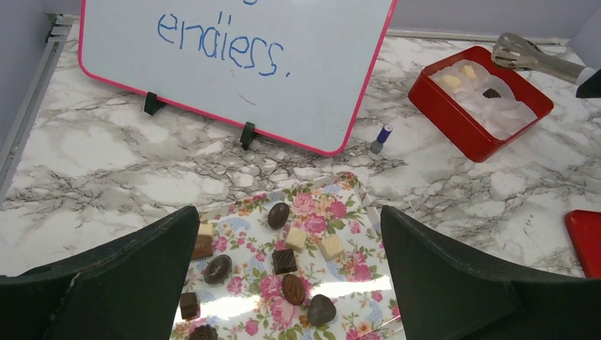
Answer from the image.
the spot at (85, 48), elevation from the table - 0.050 meters
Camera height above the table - 0.385 meters
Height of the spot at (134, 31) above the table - 0.085 meters
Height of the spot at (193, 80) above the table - 0.056 meters
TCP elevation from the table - 0.248 meters
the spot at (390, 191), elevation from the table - 0.000 meters
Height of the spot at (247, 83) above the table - 0.073 meters
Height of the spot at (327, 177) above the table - 0.016 meters
